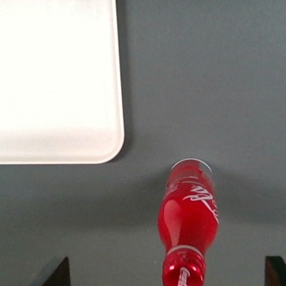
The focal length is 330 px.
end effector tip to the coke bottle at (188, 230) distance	9.3 cm
